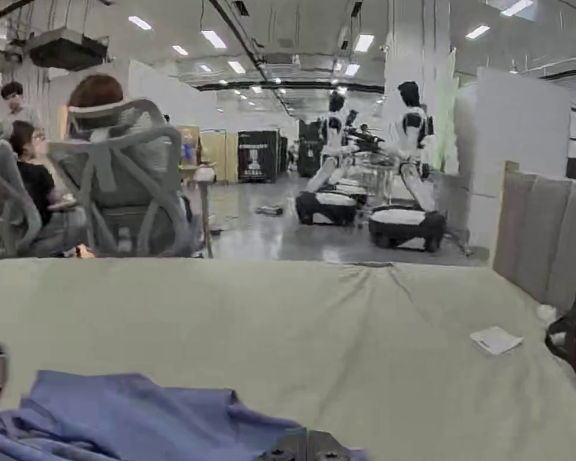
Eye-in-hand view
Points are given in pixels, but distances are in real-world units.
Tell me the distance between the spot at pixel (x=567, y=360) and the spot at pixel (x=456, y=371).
25.2 cm.
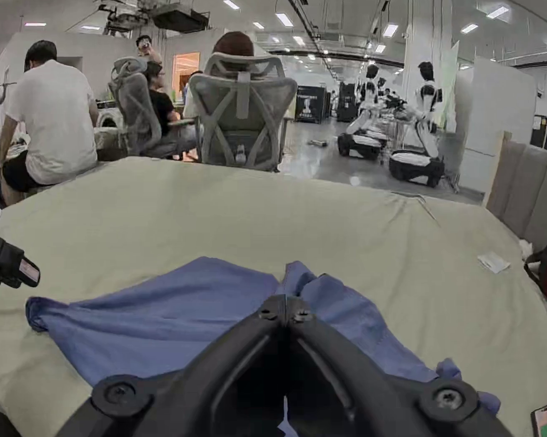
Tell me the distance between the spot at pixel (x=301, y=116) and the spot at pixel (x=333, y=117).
94.2 cm.
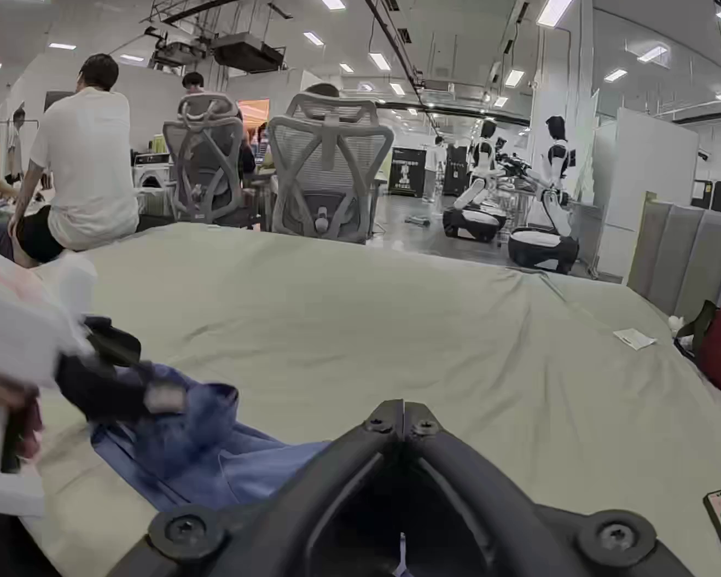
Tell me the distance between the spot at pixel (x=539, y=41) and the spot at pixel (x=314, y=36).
511.3 cm.
